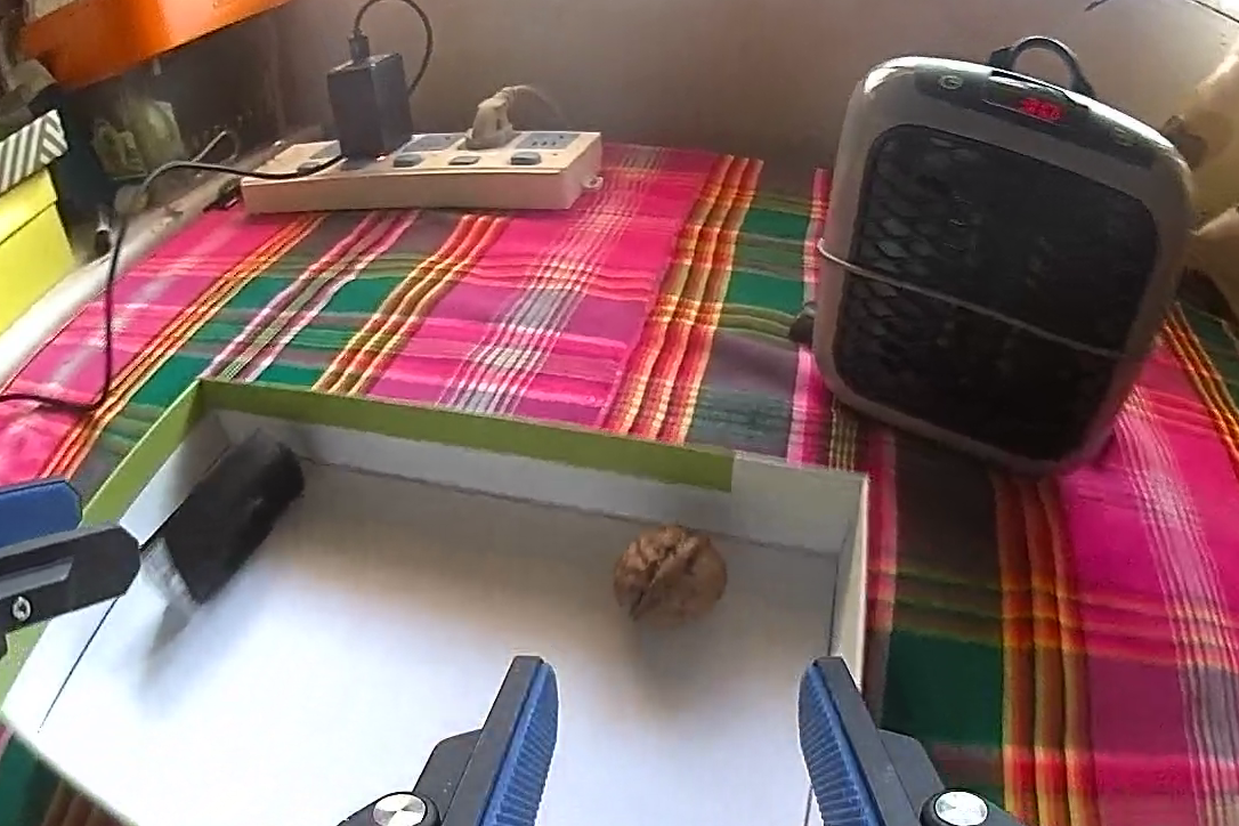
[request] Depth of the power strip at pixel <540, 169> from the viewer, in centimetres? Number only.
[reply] 36.3
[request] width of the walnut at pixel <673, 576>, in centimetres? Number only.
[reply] 2.9
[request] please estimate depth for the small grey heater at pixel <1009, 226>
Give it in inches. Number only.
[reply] 7.0
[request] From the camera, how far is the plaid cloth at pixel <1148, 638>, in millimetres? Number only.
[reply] 191
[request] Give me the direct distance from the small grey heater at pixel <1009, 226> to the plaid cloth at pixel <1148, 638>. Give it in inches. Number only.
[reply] 5.5
